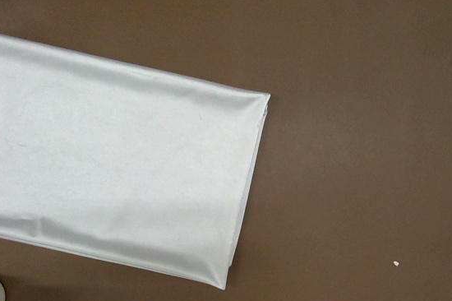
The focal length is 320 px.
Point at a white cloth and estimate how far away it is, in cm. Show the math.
Pixel: (125, 160)
Opposite edges: (90, 256), (132, 64)
Size in pixels = √((132 - 90)² + (256 - 64)²) = 197 px
Physical size ≈ 34.8 cm
Distance = focal length × physical size / size in pixels = 320 × 34.8 / 197 = 56.5 cm
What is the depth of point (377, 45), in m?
0.551
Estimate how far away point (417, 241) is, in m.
0.575
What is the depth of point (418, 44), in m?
0.551
